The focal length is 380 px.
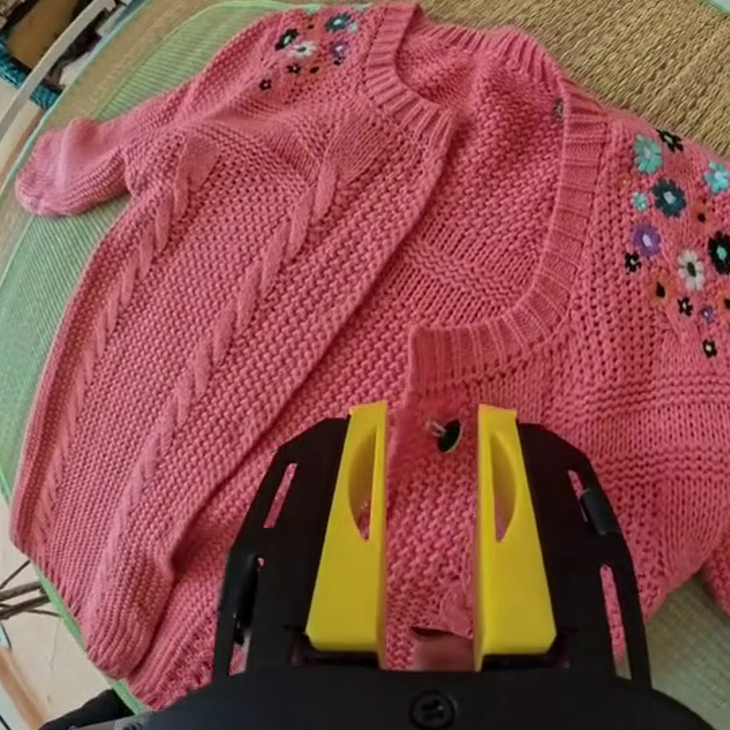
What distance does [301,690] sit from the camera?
0.043 meters

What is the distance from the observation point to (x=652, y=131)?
173mm

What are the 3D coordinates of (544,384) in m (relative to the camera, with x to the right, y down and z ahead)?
(0.102, 0.009, 0.200)

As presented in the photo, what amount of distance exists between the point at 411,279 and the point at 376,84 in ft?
0.552

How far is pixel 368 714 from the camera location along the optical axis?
1.52 inches

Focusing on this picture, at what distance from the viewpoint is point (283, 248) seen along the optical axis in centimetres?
26.4

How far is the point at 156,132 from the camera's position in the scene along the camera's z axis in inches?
11.66

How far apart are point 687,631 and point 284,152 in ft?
1.470

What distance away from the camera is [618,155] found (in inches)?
7.09

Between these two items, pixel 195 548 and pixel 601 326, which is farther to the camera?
pixel 195 548

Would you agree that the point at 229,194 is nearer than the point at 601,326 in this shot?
No

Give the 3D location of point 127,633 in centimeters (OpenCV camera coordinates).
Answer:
(-24.1, 23.7, 26.7)

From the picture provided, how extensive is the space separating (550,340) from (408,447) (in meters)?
0.102

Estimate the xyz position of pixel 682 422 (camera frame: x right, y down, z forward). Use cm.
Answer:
(17.1, 2.6, 15.6)

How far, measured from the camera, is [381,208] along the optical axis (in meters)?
0.246

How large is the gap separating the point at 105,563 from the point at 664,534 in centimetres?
44.5

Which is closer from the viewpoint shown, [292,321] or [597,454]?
[597,454]

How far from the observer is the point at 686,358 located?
166mm

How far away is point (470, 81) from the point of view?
24.1cm

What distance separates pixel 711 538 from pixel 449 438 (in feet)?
0.510

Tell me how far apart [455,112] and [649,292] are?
0.186m
